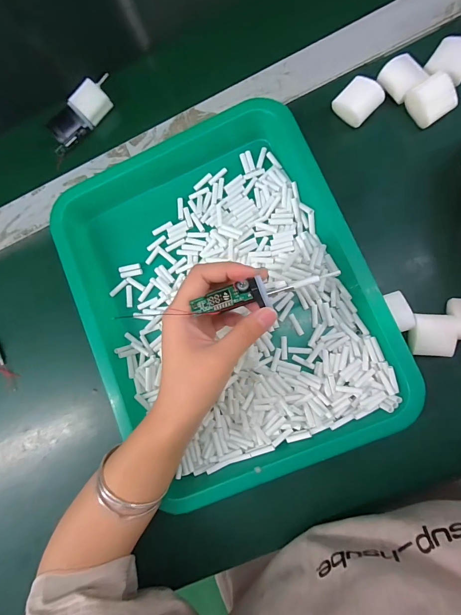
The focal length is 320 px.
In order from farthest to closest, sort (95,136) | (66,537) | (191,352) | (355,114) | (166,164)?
1. (95,136)
2. (166,164)
3. (355,114)
4. (66,537)
5. (191,352)

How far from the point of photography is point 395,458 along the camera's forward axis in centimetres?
28.1

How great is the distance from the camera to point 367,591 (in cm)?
19.6

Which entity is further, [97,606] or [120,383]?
[120,383]

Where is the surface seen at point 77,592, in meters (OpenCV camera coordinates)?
(-0.113, 0.211, 0.232)

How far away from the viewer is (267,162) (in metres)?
0.34

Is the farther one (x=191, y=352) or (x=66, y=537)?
(x=66, y=537)

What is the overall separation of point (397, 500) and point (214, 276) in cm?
25.2

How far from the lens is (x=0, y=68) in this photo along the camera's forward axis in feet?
2.76

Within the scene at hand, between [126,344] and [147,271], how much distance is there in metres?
0.08

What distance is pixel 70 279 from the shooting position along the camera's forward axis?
12.64 inches

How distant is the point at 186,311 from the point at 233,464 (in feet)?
0.53

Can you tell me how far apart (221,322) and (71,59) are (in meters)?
1.09

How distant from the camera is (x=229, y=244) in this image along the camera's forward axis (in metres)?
0.32

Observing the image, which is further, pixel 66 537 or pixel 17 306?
pixel 17 306

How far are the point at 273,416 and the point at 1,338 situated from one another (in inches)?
12.17

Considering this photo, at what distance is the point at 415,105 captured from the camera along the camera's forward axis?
314 millimetres

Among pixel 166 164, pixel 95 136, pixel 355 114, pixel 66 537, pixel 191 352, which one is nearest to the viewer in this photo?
pixel 191 352

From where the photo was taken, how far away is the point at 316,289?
30.8cm

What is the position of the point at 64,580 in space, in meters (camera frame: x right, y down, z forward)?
(-0.125, 0.206, 0.237)

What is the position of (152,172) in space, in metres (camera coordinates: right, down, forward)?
(-0.086, -0.148, 0.363)

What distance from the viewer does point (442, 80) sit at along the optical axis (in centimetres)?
30.3

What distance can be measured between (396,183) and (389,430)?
0.23 m
